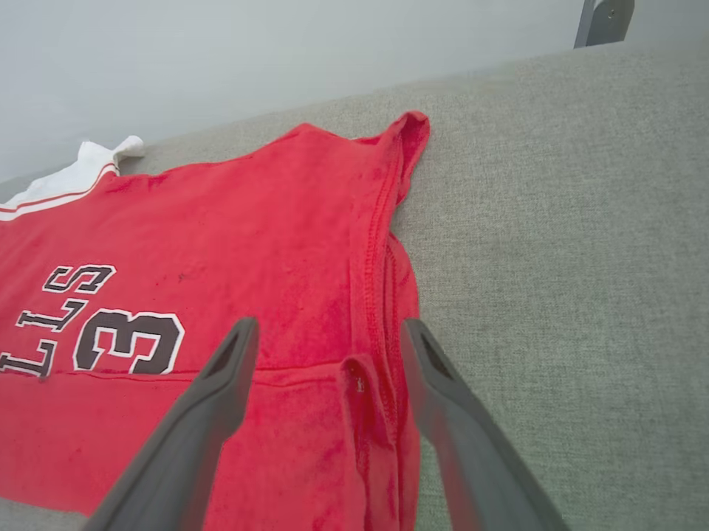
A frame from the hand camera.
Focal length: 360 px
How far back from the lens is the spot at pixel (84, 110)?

53.0 centimetres.

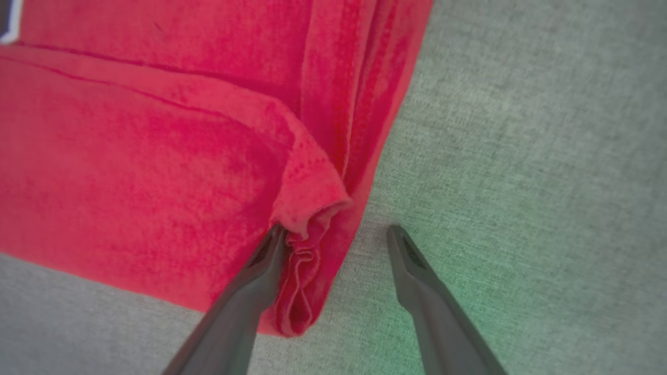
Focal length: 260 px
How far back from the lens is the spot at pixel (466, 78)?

7.9 centimetres.

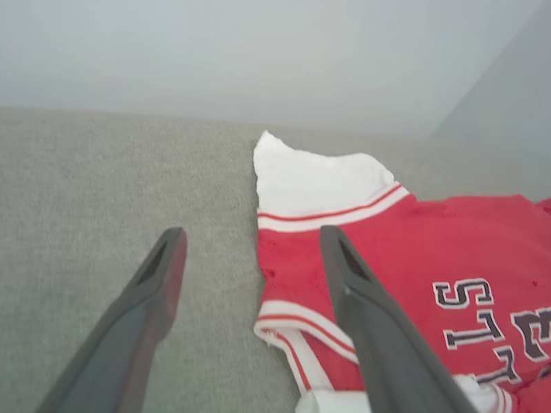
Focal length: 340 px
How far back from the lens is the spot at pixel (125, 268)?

21.5 centimetres.

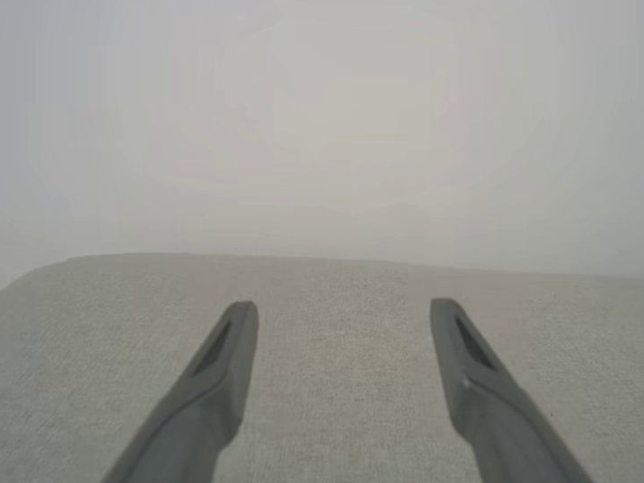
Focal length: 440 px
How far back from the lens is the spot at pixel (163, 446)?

6.7 centimetres.

